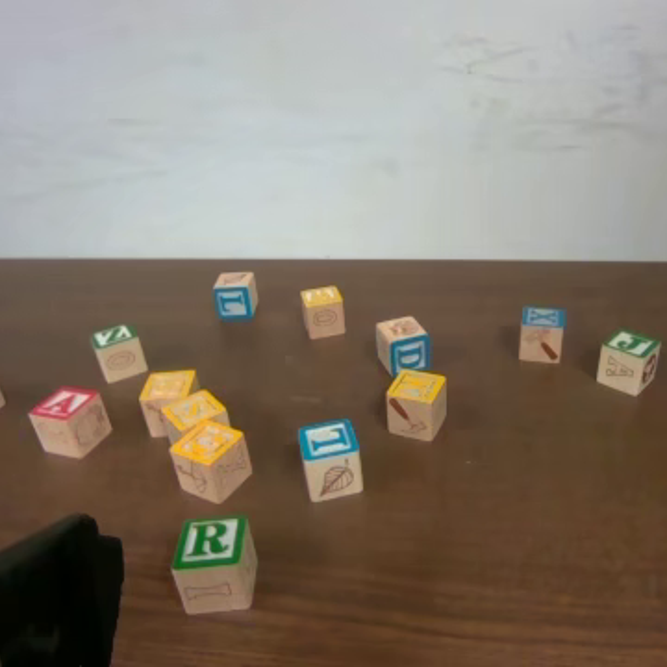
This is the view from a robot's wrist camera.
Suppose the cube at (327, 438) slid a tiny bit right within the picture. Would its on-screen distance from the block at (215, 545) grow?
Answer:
Yes
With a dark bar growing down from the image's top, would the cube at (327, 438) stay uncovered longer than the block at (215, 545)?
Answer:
No
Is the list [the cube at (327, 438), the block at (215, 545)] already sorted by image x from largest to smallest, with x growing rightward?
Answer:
Yes
